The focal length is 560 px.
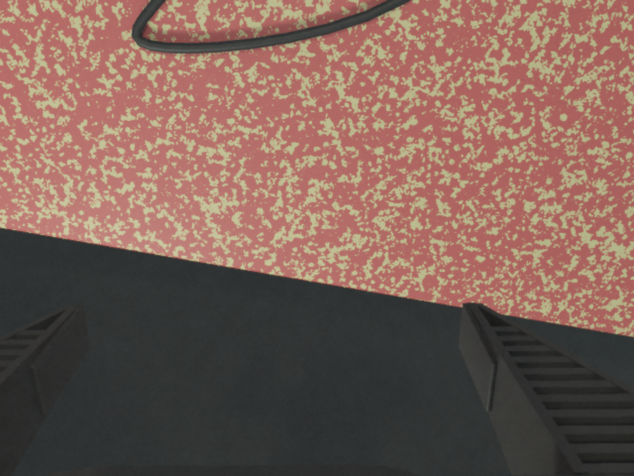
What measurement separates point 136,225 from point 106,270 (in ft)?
1.97

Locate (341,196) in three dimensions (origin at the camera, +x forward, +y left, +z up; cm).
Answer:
(38.2, -1.6, 2.8)

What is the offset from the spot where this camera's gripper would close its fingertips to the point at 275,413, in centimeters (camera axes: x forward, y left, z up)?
(59.1, 4.3, -20.3)

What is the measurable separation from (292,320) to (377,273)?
52.4 centimetres

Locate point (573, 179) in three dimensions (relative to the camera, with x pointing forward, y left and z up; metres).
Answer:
(0.374, -0.171, 0.039)

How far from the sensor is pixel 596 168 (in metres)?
0.37

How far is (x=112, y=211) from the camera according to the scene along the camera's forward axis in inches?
15.33

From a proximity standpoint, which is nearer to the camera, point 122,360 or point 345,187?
point 345,187

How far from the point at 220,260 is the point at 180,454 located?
0.33 metres

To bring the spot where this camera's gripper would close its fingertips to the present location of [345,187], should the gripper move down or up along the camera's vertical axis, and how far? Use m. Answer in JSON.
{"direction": "up", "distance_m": 0.053}

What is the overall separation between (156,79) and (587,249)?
313 millimetres

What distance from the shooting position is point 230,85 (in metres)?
0.35

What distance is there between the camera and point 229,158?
372mm

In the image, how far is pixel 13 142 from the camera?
37.0 centimetres

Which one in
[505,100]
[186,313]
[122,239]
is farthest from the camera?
[186,313]

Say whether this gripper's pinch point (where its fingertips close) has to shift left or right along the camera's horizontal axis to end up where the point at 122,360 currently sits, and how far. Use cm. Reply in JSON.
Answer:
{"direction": "left", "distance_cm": 25.0}

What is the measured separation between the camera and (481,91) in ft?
1.15

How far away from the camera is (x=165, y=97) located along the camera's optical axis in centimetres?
35.6

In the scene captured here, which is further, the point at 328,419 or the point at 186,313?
the point at 186,313

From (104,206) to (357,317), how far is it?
0.63 metres

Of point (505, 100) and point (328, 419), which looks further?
point (328, 419)

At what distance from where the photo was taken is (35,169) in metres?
0.38

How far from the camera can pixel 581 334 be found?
1.05 meters

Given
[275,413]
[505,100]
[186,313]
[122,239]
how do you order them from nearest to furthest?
1. [505,100]
2. [122,239]
3. [275,413]
4. [186,313]

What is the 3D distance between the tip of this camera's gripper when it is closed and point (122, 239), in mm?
304

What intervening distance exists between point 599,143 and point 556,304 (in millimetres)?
122

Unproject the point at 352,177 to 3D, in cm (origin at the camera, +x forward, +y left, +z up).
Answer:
(37.6, -2.4, 4.1)
